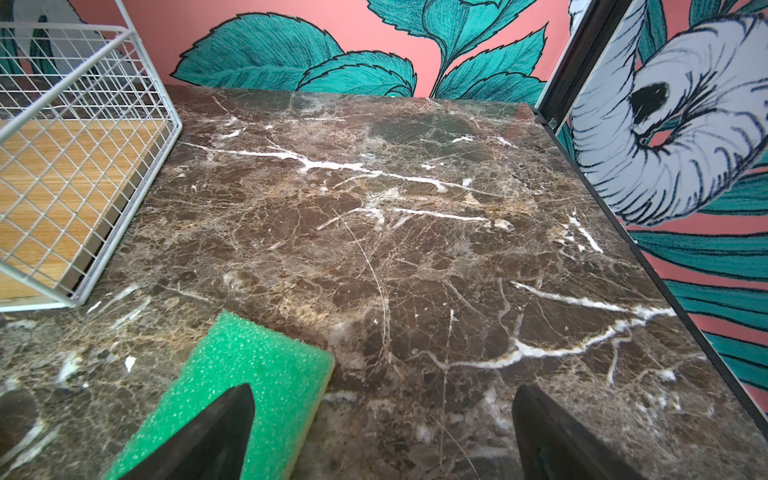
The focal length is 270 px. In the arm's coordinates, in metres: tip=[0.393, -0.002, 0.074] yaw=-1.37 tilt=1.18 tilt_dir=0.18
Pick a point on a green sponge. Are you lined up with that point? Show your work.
Green sponge: at (241, 354)
Spot straight below the gripper: (371, 433)
Gap right in the picture ~ -0.068 m
Gap up in the picture ~ 0.030 m
Picture right, in the arm's axes = (cos(yaw), sin(yaw)) = (cos(-1.37), sin(-1.37)) = (0.199, -0.980)
Picture up, in the arm's axes = (-sin(yaw), cos(yaw)) = (0.980, 0.199)
Move = gap right * picture right + gap up * picture up = -0.068 * (0.199, -0.980) + 0.030 * (0.980, 0.199) = (0.016, 0.073) m
Goal = tip + move = (0.393, -0.002) + (0.016, 0.073) = (0.409, 0.071) m
Length of the move = sqrt(0.016**2 + 0.073**2) = 0.075 m
Lined up (within 0.02 m)? 0.075 >= 0.02, so no
